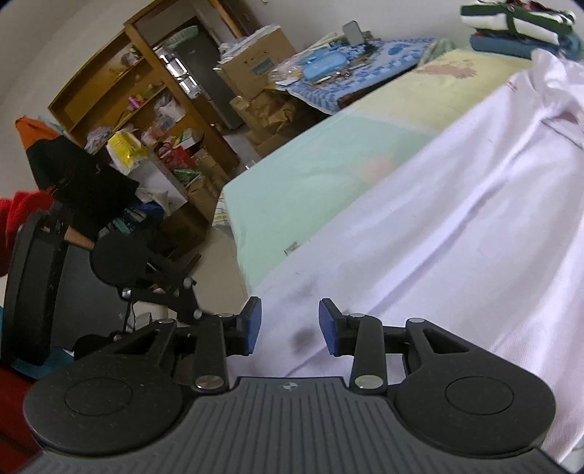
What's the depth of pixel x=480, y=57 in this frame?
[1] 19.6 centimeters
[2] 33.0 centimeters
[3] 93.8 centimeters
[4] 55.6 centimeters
[2]
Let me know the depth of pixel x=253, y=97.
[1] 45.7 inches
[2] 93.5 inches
[1]
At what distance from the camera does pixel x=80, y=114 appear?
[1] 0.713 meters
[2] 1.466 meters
[2]
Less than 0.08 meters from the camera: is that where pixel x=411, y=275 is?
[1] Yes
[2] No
[2]
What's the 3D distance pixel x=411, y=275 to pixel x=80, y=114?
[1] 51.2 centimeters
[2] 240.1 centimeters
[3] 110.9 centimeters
[2]
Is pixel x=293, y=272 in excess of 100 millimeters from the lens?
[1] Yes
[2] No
[1]
